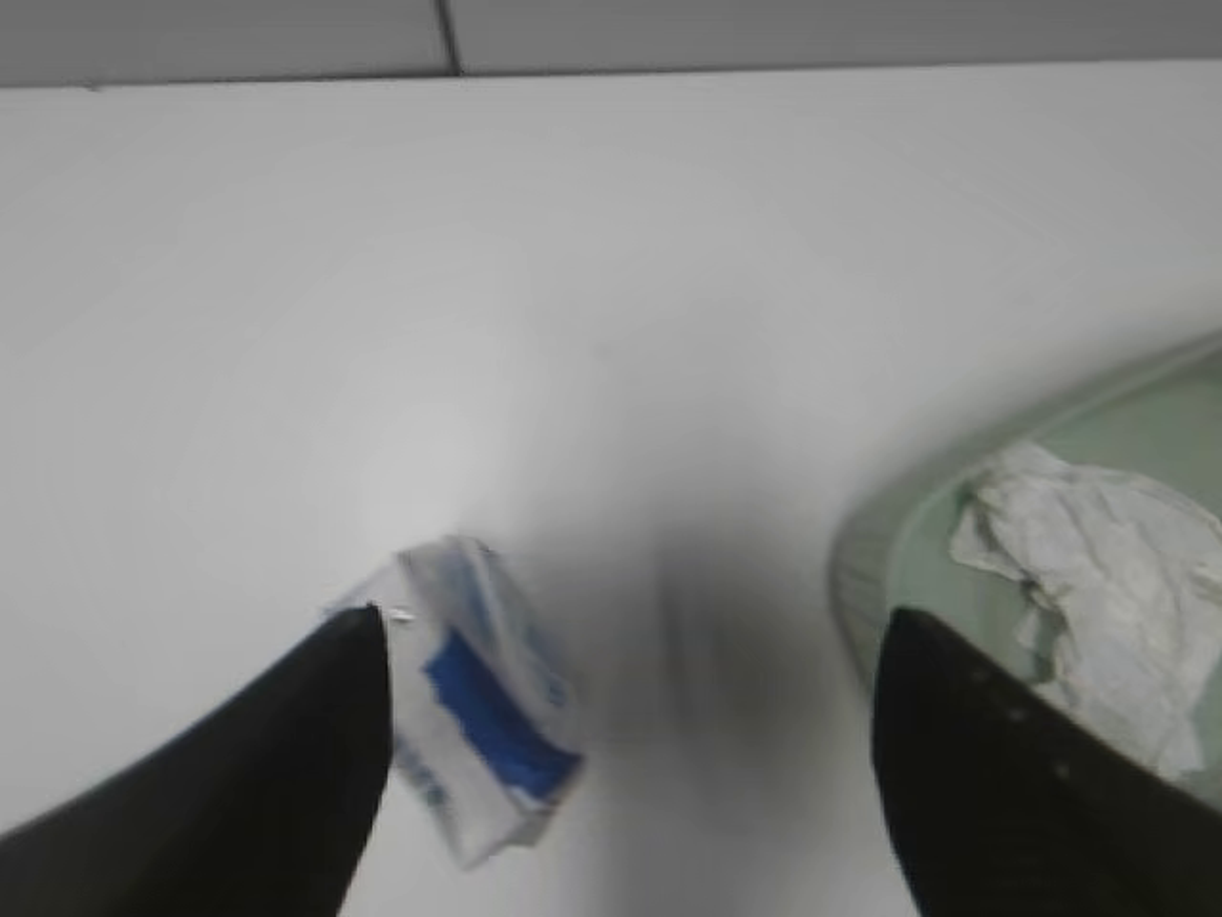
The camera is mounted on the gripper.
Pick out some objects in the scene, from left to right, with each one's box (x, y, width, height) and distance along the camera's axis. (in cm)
- white and blue packet: [328, 537, 254, 330]; 20.9 cm
- light green bin: [832, 334, 390, 432]; 32.4 cm
- crumpled white tissue: [951, 443, 271, 338]; 30.2 cm

